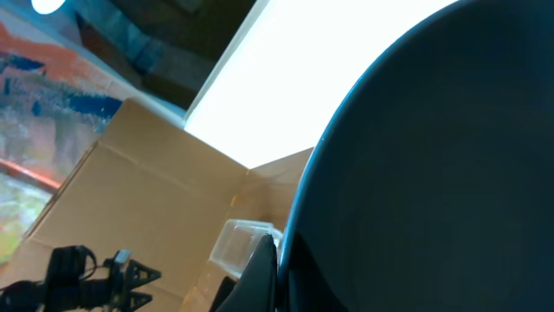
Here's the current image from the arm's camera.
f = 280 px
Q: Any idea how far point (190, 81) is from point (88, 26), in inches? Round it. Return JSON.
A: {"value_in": 16}
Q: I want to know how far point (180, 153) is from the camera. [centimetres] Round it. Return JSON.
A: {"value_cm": 121}
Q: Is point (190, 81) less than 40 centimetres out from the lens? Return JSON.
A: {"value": false}
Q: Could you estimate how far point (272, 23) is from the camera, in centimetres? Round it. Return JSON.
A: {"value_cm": 54}
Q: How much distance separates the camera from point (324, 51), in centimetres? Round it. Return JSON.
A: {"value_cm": 54}
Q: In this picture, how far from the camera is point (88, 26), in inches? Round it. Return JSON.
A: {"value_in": 37}
